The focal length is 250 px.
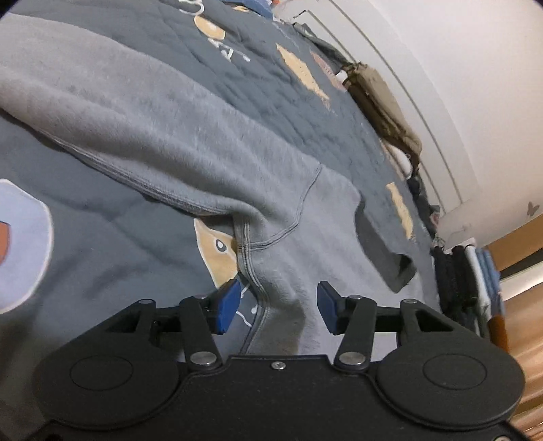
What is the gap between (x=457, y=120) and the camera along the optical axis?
1358mm

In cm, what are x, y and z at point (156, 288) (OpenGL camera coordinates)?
(-6.5, -3.4, -12.1)

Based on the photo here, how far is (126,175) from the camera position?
138 mm

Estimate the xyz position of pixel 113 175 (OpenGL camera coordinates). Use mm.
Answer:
(-103, 30, -132)

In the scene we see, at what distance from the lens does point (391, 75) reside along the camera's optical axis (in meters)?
1.359

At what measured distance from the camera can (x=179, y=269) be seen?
0.449 feet

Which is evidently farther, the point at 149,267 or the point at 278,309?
the point at 278,309

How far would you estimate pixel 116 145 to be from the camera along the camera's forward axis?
130mm

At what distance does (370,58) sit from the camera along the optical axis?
1.341 m

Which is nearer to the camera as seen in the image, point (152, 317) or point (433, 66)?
point (152, 317)

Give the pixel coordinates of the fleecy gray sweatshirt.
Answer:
(169, 136)

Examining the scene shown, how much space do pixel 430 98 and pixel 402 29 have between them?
0.517 meters

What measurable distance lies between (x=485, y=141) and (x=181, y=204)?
2069mm

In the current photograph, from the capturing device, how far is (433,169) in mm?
1603

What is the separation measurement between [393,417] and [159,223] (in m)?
0.144

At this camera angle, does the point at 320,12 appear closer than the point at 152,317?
No

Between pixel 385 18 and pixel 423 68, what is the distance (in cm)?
42.6

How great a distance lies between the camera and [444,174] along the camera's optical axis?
1591mm
